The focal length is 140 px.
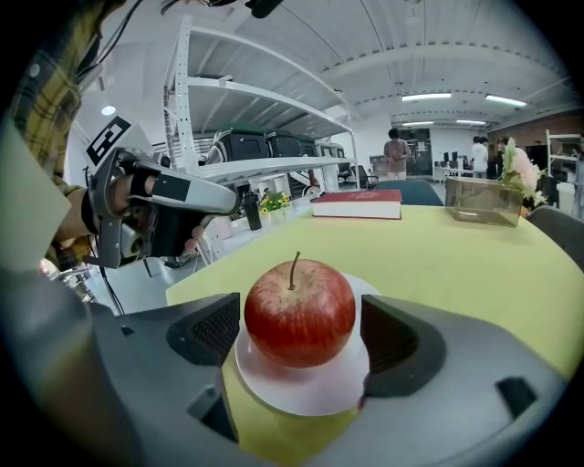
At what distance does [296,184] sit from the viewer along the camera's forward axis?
5.616 metres

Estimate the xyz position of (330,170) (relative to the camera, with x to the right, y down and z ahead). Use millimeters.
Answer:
(574, -966, 2090)

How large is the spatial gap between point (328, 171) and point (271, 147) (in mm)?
1519

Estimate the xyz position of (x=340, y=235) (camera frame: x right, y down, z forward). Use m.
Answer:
(0.104, 0.014, 0.306)

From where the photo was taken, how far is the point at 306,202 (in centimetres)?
141.0

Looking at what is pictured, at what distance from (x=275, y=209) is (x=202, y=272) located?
0.608 meters

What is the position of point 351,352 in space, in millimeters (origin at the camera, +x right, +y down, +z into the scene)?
(49, 106, 90)

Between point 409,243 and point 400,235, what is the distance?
0.032 metres

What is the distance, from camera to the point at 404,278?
15.3cm

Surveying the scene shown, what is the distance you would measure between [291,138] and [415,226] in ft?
3.063

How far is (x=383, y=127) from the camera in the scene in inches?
149.98

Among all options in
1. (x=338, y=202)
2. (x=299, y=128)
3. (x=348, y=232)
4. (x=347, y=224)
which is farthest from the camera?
(x=299, y=128)

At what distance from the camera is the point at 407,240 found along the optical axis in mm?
226

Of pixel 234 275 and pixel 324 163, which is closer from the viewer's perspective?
pixel 234 275

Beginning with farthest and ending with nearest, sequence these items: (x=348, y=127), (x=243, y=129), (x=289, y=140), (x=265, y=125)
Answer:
(x=348, y=127) > (x=265, y=125) > (x=289, y=140) > (x=243, y=129)

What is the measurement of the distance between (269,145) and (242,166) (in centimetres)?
34.9

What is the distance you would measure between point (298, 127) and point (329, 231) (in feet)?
4.609

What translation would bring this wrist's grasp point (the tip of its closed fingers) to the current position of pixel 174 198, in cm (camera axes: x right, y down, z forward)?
(-10.0, -8.1, -0.9)

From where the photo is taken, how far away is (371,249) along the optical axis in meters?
0.232

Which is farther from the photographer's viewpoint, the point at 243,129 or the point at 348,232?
the point at 243,129

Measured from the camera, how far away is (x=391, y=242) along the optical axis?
0.771 ft

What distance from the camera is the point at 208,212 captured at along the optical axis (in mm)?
123

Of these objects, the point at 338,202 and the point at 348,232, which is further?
the point at 338,202

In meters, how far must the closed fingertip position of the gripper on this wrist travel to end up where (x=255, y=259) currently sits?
0.193

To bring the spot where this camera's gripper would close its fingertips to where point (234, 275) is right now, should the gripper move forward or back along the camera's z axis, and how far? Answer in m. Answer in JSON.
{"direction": "forward", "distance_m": 0.133}

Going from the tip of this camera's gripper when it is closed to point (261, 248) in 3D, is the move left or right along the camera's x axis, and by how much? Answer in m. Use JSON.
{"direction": "left", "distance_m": 0.075}

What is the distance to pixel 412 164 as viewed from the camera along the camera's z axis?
14.210 ft
